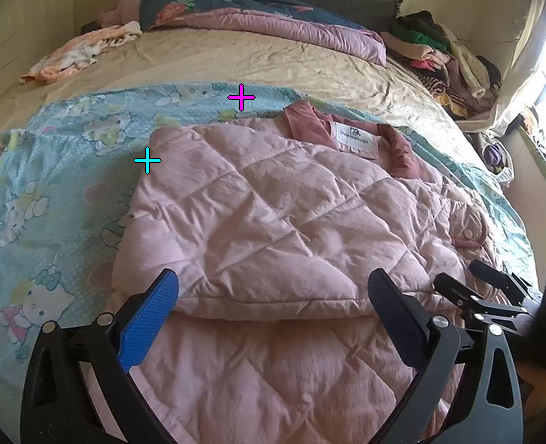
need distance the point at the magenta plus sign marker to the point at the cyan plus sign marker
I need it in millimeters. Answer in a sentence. The actual distance between the point at the magenta plus sign marker and the point at the cyan plus sign marker is close to 249 mm.
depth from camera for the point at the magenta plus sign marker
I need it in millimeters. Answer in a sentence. The point at the magenta plus sign marker appears at a camera distance of 368 mm.
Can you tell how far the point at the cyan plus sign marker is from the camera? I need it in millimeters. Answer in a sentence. The distance from the camera to the point at the cyan plus sign marker is 192 mm.
